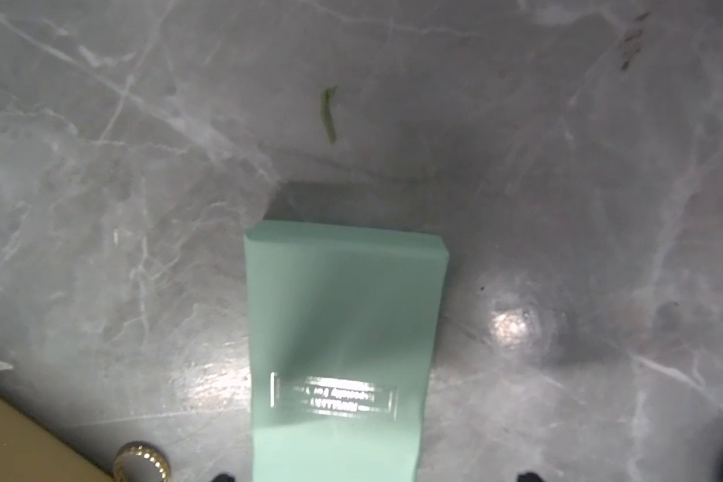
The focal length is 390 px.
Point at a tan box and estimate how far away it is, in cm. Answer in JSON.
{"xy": [20, 477], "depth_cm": 12.3}
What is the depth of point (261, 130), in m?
0.105
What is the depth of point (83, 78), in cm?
10.3
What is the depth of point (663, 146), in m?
0.101
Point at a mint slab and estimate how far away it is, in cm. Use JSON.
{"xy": [344, 288], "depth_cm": 9.7}
